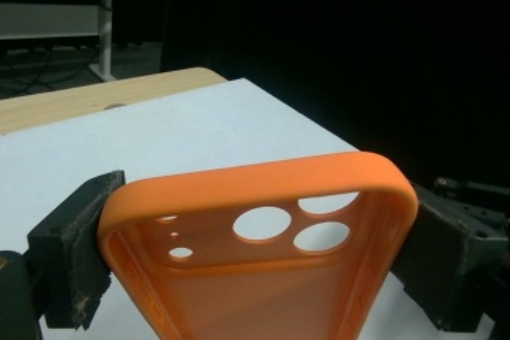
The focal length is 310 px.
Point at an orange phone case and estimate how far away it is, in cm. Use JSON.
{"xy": [218, 284], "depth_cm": 9.5}
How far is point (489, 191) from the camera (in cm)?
23.1
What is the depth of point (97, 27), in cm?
161.6
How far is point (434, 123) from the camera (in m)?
0.755
